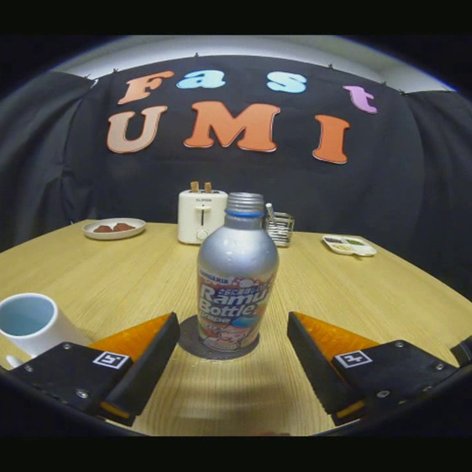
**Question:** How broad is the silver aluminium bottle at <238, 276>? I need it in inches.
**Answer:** Best guess: 2.2 inches.

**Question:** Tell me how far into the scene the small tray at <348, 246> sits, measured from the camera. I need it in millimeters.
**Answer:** Around 530 millimeters.

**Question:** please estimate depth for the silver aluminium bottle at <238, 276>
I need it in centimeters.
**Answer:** It's 14.3 centimeters away.

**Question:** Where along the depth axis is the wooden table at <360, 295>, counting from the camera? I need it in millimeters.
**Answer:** Around 311 millimeters.

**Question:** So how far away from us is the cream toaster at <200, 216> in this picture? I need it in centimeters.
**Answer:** It's roughly 49.4 centimeters from the lens.

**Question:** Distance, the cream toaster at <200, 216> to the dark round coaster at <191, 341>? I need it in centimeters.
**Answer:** Best guess: 34.8 centimeters.

